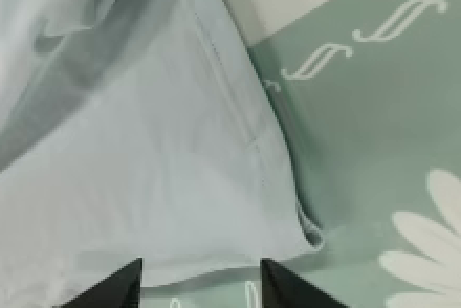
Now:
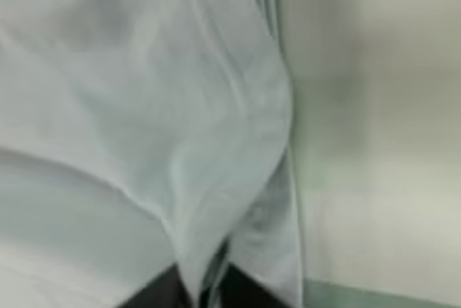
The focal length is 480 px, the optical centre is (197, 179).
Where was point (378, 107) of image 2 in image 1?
out of view
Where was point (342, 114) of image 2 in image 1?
out of view
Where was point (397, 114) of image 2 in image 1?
out of view
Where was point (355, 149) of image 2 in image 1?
out of view
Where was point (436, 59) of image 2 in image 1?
out of view
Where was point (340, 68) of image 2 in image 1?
out of view
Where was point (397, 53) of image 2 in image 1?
out of view
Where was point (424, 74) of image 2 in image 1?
out of view
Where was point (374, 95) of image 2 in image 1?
out of view
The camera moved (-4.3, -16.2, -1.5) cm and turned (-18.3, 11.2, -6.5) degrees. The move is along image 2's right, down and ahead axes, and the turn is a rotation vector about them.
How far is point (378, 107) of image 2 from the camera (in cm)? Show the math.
In image 1: out of view, so can't triangulate
Estimated depth ≈ 15.9 cm
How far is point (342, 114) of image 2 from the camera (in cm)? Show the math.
In image 1: out of view, so can't triangulate
Estimated depth ≈ 16.7 cm
